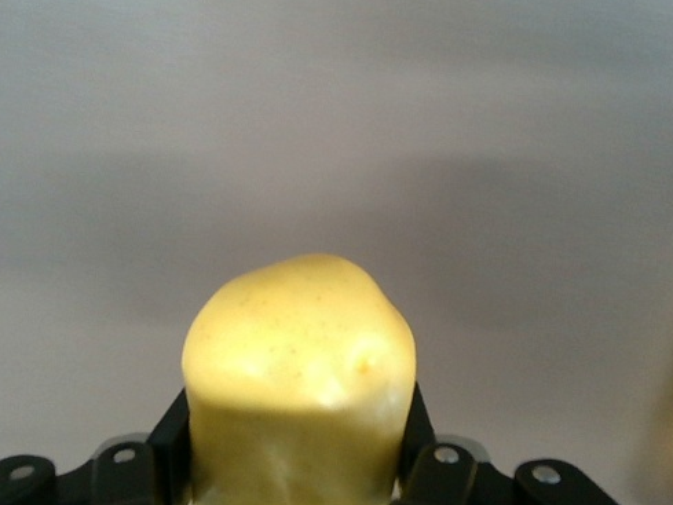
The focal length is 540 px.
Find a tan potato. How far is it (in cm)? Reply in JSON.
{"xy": [300, 352], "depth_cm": 11.2}
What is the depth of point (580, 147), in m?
0.242
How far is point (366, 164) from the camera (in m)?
0.247
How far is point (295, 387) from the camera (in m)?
0.111
